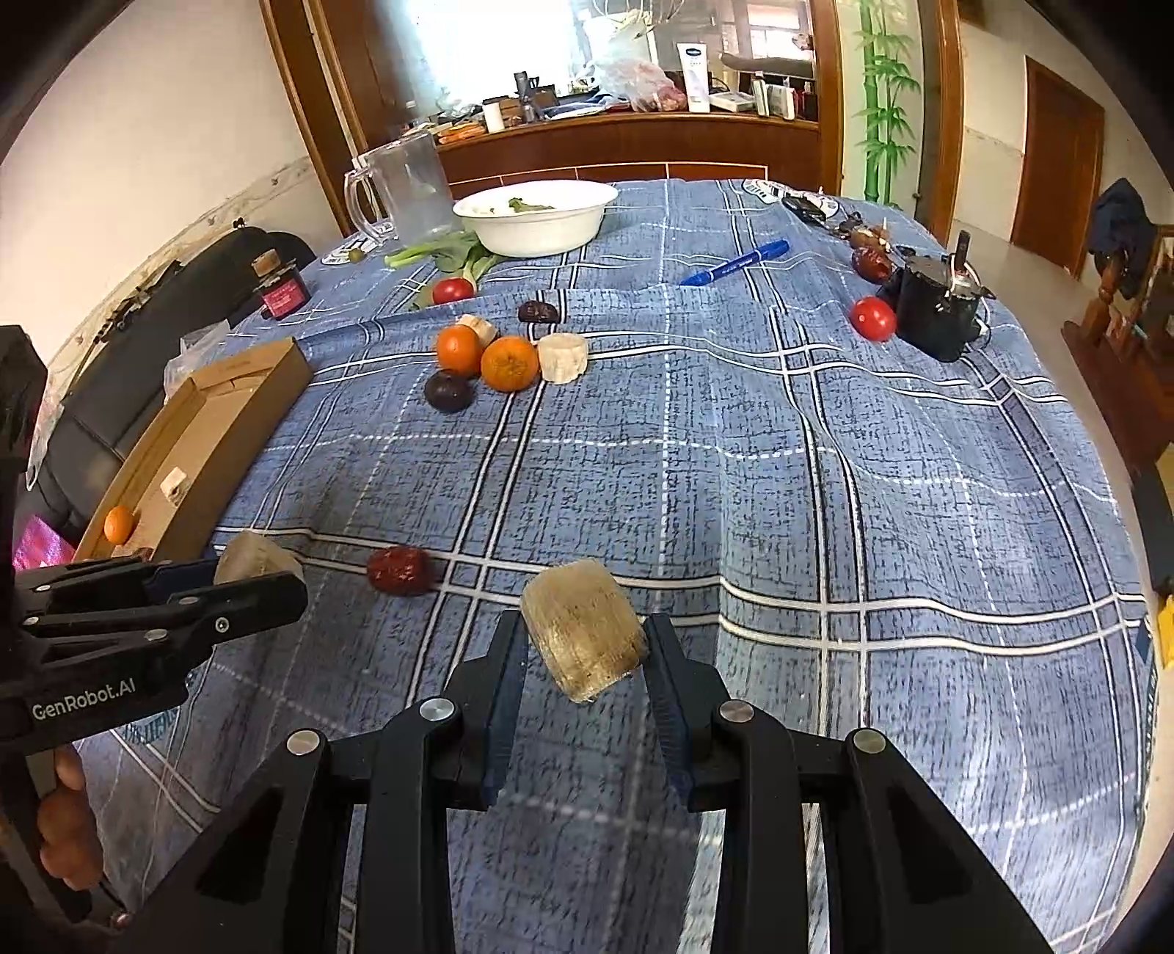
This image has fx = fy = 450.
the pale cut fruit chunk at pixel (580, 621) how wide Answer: It measures about 0.025 metres.
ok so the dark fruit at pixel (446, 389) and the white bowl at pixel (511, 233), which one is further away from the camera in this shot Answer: The white bowl is the farther one.
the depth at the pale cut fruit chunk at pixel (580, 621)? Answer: 0.106 metres, roughly.
